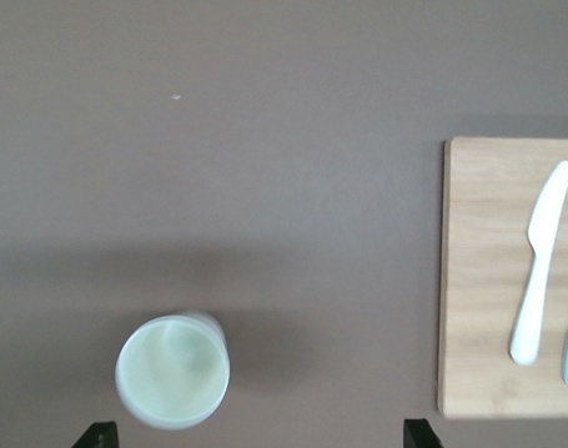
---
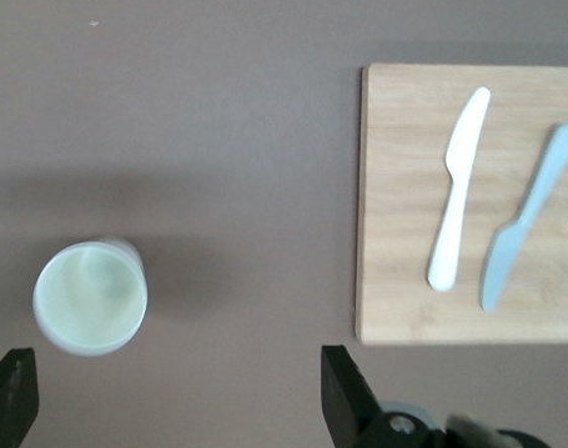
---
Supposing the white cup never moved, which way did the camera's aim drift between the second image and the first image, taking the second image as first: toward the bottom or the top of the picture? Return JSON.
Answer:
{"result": "the top"}
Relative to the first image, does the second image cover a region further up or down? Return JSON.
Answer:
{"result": "down"}
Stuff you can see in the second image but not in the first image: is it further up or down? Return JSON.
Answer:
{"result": "down"}
